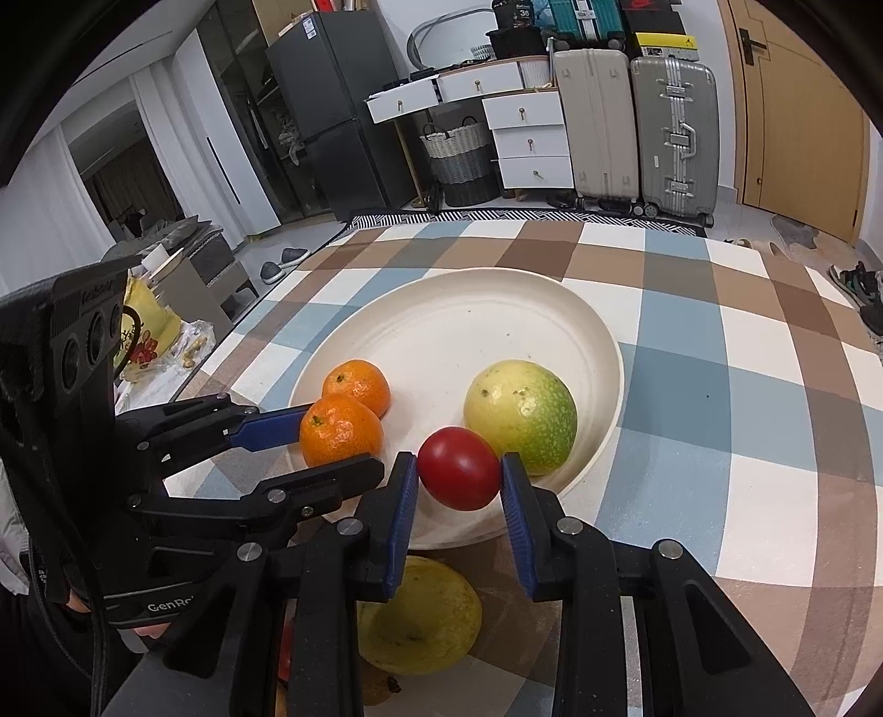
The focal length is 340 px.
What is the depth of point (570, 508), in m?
0.142
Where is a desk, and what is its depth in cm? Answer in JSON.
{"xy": [717, 386], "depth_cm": 15.7}
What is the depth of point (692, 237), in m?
0.258
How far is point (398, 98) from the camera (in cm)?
121.6
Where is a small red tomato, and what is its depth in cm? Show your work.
Pixel: (459, 468)
Endpoints: (427, 437), (491, 501)
Size in pixels = sqrt((491 - 427)^2 + (501 - 437)^2) = 91 px
Real size ≈ 3.1 cm
Distance from the camera = focal length * real size / size in pixels = 340 * 3.1 / 91 = 11.6 cm
